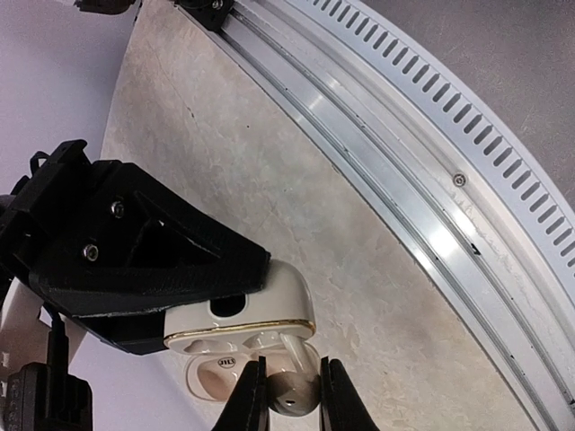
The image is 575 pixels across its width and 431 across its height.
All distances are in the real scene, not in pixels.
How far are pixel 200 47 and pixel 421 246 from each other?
1.116 feet

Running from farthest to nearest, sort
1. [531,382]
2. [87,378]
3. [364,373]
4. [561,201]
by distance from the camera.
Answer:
[87,378], [364,373], [531,382], [561,201]

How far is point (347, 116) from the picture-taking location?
0.261 m

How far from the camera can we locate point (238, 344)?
0.350ft

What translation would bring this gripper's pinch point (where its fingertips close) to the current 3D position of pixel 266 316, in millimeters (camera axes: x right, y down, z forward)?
(-8, -18, 6)

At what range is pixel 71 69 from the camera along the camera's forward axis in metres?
0.487

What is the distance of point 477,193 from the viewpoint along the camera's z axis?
208 mm

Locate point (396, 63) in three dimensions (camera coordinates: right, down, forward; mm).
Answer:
(85, -120, 220)

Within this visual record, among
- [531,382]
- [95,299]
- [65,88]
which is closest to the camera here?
[95,299]

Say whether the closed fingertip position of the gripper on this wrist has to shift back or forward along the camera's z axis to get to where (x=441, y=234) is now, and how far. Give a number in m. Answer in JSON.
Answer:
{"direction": "forward", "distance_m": 0.141}

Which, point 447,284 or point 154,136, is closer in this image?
point 447,284

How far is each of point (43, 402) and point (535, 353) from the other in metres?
0.327

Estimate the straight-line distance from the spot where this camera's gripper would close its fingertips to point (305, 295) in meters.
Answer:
0.028

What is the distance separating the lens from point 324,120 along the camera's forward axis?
0.905 feet

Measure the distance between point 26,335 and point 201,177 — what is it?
0.324m

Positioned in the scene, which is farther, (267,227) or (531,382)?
(267,227)

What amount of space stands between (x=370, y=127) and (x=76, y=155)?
0.215 m

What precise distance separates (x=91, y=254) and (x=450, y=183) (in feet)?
0.765

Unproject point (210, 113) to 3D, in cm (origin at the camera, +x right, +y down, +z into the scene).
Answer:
(-9.5, -12.5, 36.6)

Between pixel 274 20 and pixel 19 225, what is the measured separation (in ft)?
0.939

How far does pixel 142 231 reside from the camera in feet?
0.415

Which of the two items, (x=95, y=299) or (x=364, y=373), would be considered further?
(x=364, y=373)

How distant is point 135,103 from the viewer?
0.481 m

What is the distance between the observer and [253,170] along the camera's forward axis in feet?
1.130

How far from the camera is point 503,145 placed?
0.188 meters

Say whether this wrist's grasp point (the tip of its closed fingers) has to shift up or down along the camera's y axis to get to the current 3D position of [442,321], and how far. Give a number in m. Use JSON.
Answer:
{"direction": "down", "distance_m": 0.043}

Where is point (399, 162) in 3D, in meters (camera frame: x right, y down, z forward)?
(0.089, -0.043, 0.243)
